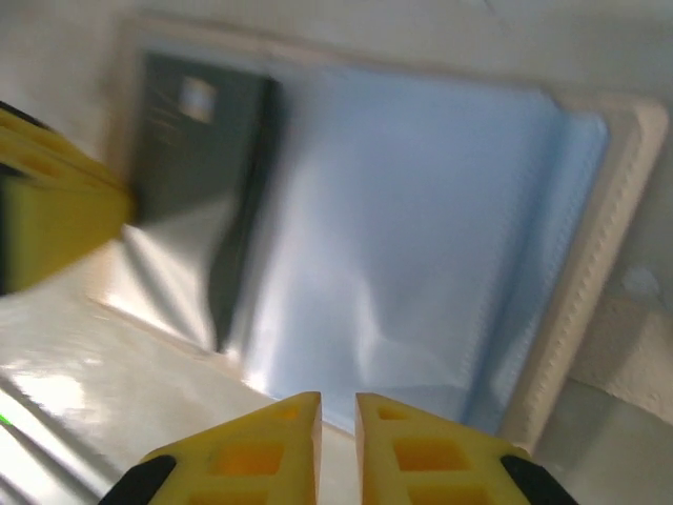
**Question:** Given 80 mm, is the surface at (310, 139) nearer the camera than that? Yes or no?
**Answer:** No

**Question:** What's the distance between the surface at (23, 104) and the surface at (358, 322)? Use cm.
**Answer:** Approx. 17.1 cm

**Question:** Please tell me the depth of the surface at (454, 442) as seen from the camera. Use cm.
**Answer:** Approx. 7.0 cm

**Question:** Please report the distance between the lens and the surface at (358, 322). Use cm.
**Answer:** Approx. 11.5 cm

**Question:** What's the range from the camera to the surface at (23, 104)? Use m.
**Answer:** Approx. 0.173 m

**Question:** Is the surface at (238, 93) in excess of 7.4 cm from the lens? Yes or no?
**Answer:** Yes

